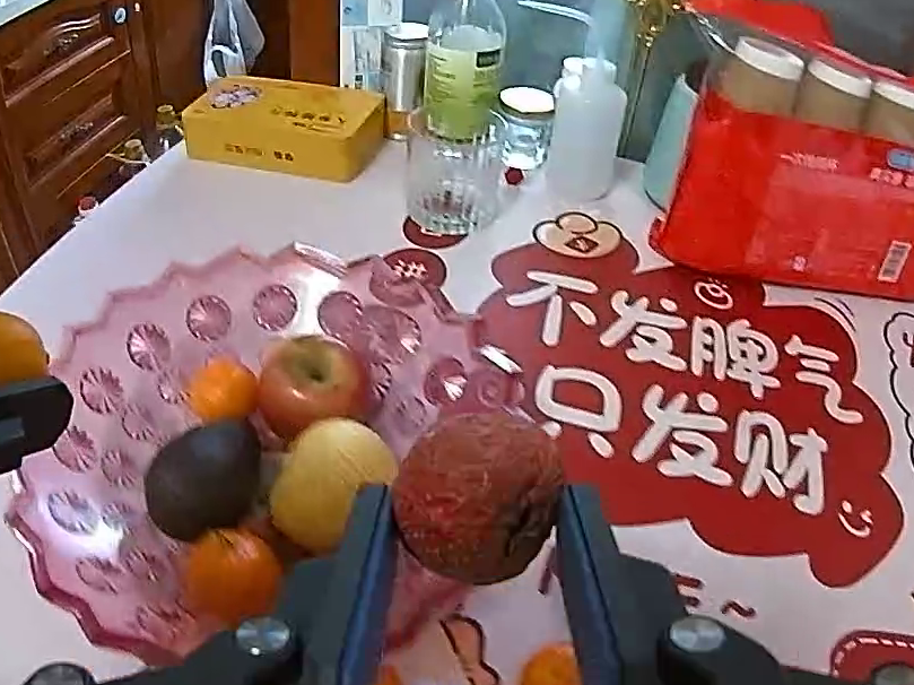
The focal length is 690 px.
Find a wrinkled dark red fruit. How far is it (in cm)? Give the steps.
Location: (477, 496)
Endpoints: (447, 579), (507, 411)
Size in pixels = sqrt((507 - 447)^2 + (579 - 411)^2) = 178 px
True size: about 3.1 cm
Depth = focal length * true size / size in pixels = 690 * 3.1 / 178 = 12.0 cm
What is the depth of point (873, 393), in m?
0.48
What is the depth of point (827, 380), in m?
0.49
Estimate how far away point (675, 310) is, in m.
0.53
